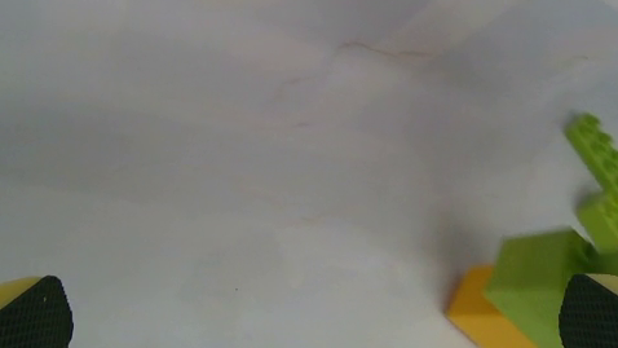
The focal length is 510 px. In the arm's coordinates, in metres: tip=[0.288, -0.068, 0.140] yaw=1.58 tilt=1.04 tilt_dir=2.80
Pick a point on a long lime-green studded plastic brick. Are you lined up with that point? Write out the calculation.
Long lime-green studded plastic brick: pixel (591, 141)
Going straight down, the gripper lands at: (147, 344)
Offset right in the picture ≈ 0.302 m
Offset up in the picture ≈ 0.144 m
Picture right, in the arm's axes = (cos(yaw), sin(yaw)) = (cos(1.58), sin(1.58)) = (-0.009, 1.000)
Picture up, in the arm's axes = (-sin(yaw), cos(yaw)) = (-1.000, -0.009)
Move = offset right · picture right + offset up · picture up = 0.302 · (-0.009, 1.000) + 0.144 · (-1.000, -0.009) = (-0.147, 0.301) m
Target = tip + move = (0.288, -0.068) + (-0.147, 0.301) = (0.141, 0.233) m
Distance to move = √((-0.147)² + 0.301²) = 0.335 m
Lined up (within 0.02 m)? 0.335 ≥ 0.02, so no
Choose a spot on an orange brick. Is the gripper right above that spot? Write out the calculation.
Orange brick: pixel (469, 312)
Going straight down, the gripper lands at: (147, 344)
Offset right in the picture ≈ 0.149 m
Offset up in the picture ≈ 0.018 m
Picture right, in the arm's axes = (cos(yaw), sin(yaw)) = (cos(1.58), sin(1.58)) = (-0.009, 1.000)
Picture up, in the arm's axes = (-sin(yaw), cos(yaw)) = (-1.000, -0.009)
Move = offset right · picture right + offset up · picture up = 0.149 · (-0.009, 1.000) + 0.018 · (-1.000, -0.009) = (-0.019, 0.149) m
Target = tip + move = (0.288, -0.068) + (-0.019, 0.149) = (0.269, 0.081) m
Distance to move = √((-0.019)² + 0.149²) = 0.150 m
Lined up (within 0.02 m)? 0.150 ≥ 0.02, so no
